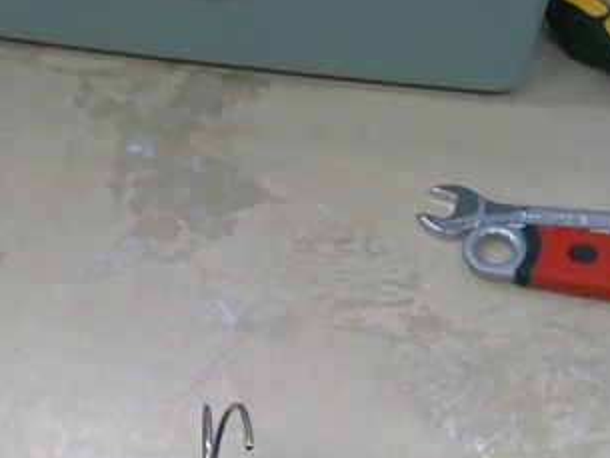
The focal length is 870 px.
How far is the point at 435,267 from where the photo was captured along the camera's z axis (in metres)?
0.459

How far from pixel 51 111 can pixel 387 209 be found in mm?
229

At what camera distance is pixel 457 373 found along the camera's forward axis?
16.59 inches

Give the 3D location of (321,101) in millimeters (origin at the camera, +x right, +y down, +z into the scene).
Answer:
(8, -76, 538)

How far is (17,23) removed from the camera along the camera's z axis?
57.5cm

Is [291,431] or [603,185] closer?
[291,431]

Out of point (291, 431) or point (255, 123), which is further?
point (255, 123)

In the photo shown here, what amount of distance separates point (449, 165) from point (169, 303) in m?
0.173

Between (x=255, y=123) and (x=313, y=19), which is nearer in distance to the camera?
(x=313, y=19)

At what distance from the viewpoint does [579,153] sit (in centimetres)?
49.5

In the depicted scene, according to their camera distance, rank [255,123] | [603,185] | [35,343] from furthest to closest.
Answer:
[255,123] > [603,185] > [35,343]

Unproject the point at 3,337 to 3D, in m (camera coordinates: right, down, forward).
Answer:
(-0.164, 0.058, 0.456)

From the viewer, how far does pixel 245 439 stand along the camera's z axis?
0.409m

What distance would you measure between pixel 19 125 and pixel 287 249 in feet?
0.673

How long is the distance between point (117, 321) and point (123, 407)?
52mm

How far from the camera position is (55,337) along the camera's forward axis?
453mm

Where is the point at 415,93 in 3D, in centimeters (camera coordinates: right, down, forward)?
(6.3, -7.9, 53.3)

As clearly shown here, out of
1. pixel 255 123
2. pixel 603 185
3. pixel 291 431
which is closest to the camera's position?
pixel 291 431

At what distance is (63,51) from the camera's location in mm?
589

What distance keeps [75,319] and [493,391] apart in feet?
0.720

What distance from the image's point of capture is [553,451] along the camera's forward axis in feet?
1.294

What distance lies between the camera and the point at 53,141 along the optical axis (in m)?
0.540

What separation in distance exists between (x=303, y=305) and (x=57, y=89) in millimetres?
238
